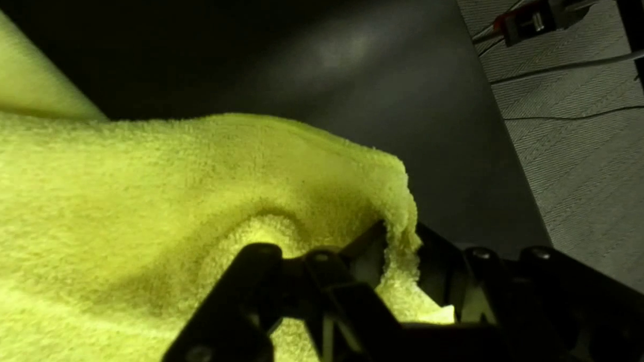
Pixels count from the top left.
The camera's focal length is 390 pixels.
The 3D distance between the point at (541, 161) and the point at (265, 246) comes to 130.6cm.
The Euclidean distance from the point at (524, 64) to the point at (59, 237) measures 129.4cm.
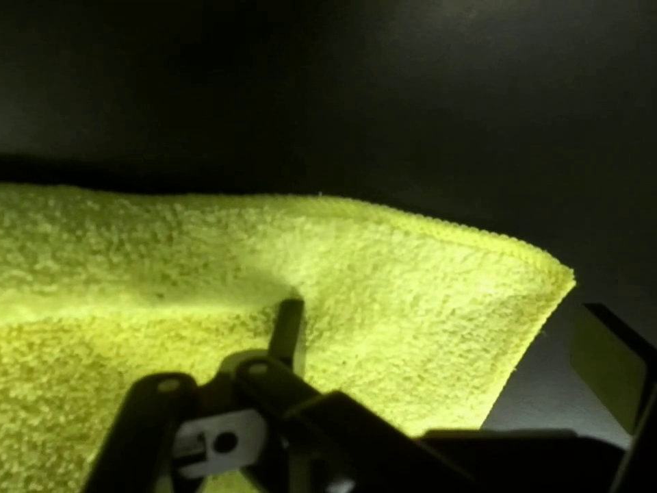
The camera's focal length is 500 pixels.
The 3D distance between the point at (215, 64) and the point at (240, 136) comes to 1.9cm.
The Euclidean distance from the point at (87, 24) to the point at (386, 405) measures 14.1cm.
